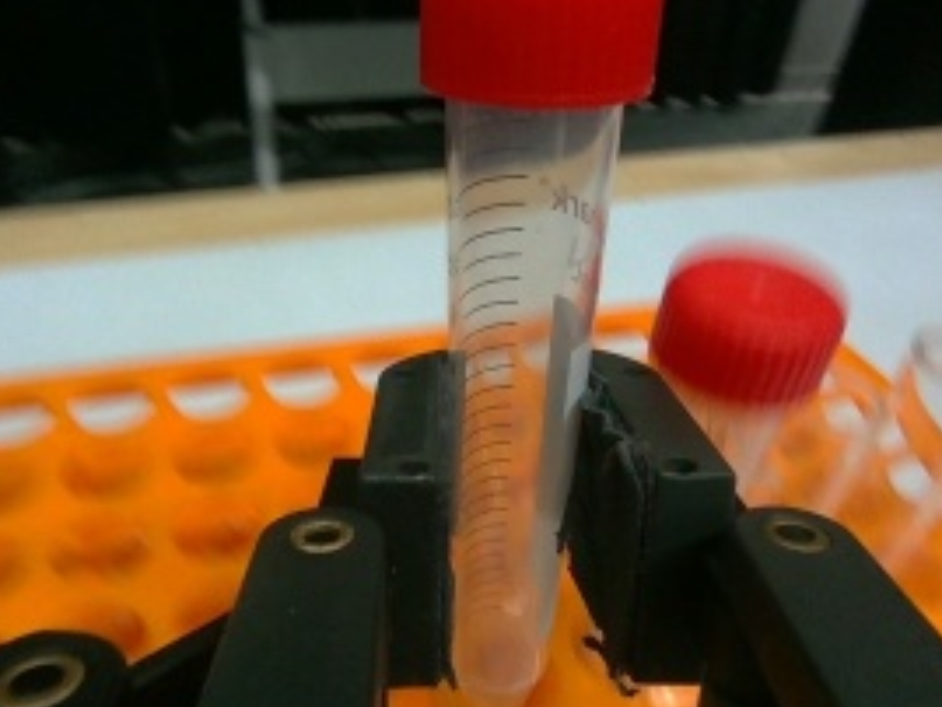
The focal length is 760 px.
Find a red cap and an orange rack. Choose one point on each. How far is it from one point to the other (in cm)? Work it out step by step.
Red cap: pixel (537, 36), depth ≈ 5.5 cm
Orange rack: pixel (92, 488), depth ≈ 16.5 cm
Offset across the image ≈ 9.5 cm
Depth offset = 16.5 − 5.5 = 11.0 cm
Straight-line distance = √(offset across the image² + depth offset²) = √(9.5² + 11.0²) = 14.5 cm
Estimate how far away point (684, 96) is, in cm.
237.7
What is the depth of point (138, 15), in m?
1.364
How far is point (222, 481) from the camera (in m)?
0.166
